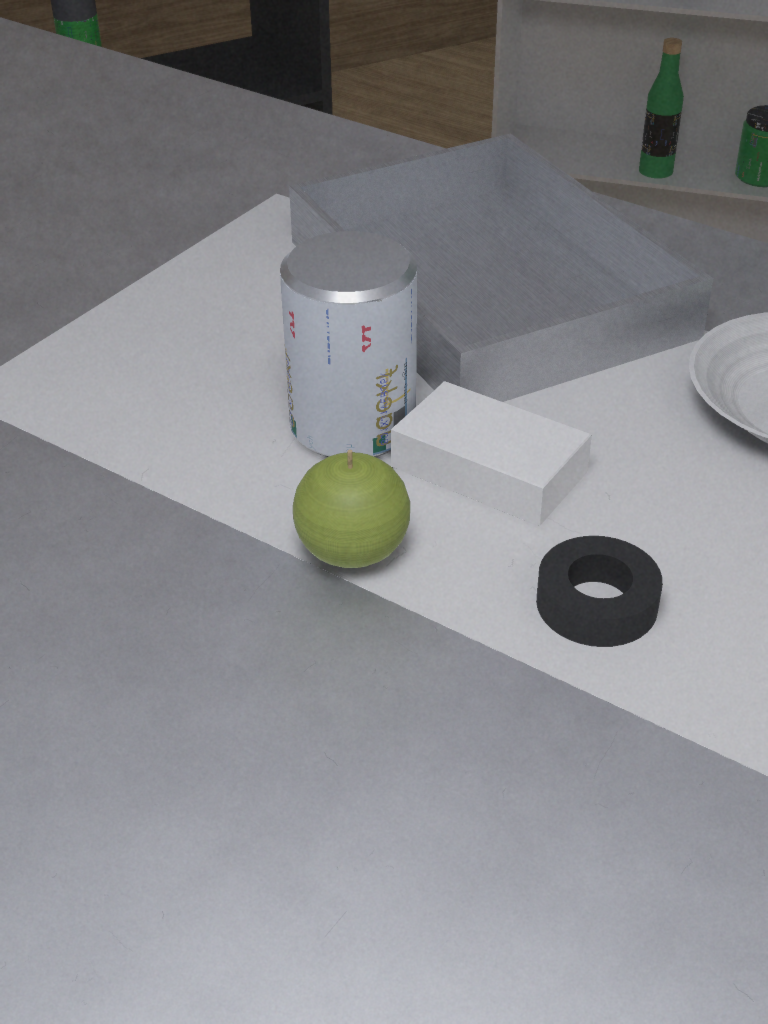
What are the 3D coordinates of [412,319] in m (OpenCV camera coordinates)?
(0.015, -0.105, 0.727)

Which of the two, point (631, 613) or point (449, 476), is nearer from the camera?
point (631, 613)

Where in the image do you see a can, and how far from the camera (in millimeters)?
[349, 340], 708 millimeters

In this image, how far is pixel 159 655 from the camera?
0.65 m

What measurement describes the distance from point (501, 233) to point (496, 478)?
0.31m

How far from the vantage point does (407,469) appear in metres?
0.75

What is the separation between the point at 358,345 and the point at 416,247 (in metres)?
0.26

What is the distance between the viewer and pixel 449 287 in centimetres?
90.5

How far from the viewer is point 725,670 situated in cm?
63.7

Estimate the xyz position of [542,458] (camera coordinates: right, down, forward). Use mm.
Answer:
(85, -29, 719)

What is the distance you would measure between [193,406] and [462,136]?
8.394ft

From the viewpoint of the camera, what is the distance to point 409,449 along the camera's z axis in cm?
74.2

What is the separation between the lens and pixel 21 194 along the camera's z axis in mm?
1022

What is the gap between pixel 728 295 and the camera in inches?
35.45

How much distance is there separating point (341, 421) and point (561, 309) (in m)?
0.21

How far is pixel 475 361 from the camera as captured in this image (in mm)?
777

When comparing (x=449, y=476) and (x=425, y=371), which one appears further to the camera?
(x=425, y=371)

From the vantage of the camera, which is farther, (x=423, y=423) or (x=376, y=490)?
(x=423, y=423)
